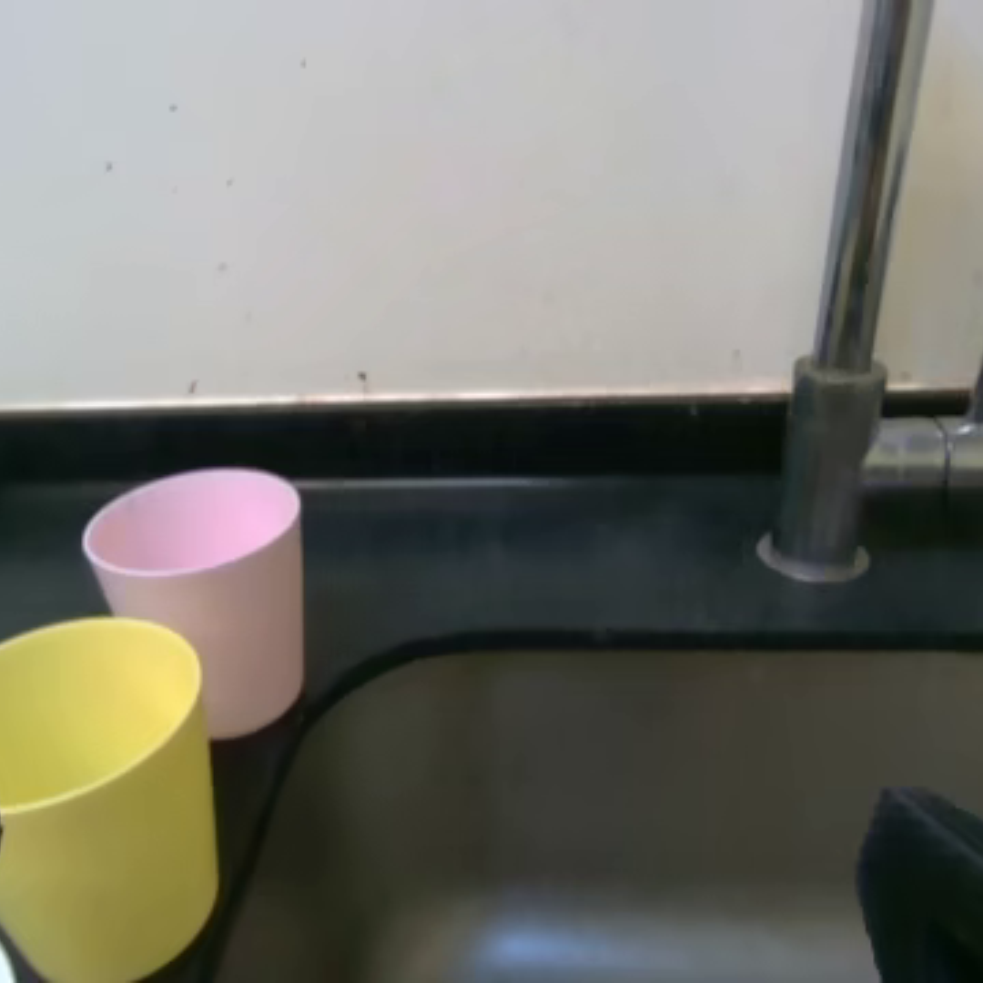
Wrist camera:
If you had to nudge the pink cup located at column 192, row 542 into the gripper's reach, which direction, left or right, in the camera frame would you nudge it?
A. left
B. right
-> B
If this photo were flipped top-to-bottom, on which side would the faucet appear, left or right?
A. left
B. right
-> B
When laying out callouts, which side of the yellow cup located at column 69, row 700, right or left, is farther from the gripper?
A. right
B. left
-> B
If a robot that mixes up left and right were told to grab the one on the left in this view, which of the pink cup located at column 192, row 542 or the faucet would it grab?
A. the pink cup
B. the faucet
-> B
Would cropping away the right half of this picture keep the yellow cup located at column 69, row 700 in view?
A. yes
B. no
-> A
